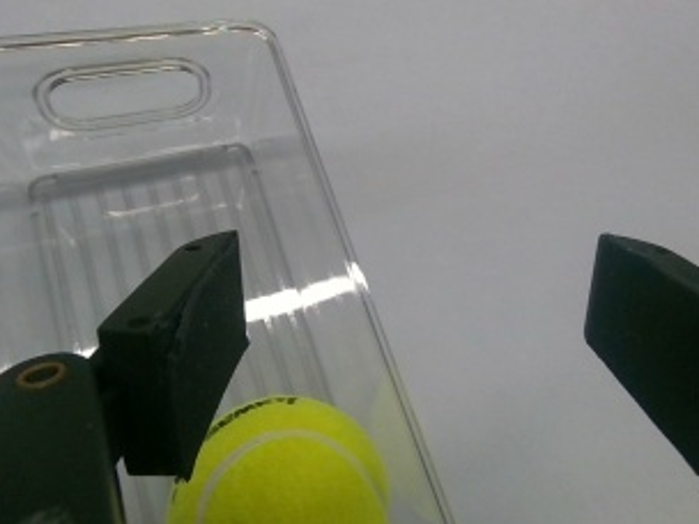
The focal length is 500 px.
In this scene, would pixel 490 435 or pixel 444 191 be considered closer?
pixel 490 435

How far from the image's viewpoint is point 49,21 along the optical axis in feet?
0.79

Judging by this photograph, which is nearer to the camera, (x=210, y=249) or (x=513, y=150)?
(x=210, y=249)

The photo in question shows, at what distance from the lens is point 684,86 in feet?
1.07

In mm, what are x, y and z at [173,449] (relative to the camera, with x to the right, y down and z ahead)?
(-25, 26, 71)

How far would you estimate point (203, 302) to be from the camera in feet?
0.26

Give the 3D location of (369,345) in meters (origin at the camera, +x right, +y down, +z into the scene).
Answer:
(0.009, 0.037, 0.221)

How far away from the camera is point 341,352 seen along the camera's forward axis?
217 mm

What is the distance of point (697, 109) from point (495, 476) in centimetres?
28.0

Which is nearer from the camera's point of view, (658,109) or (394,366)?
(394,366)

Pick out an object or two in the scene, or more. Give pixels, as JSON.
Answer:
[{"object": "tray", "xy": [106, 51]}, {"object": "ball", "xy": [279, 465]}]

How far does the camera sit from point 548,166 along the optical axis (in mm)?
277

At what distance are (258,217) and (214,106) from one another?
60 millimetres

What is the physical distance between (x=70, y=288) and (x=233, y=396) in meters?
0.08

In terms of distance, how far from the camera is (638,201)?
284 mm

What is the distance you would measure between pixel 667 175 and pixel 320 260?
225mm

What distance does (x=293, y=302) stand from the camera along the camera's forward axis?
22.0cm

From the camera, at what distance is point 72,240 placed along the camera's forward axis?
206mm
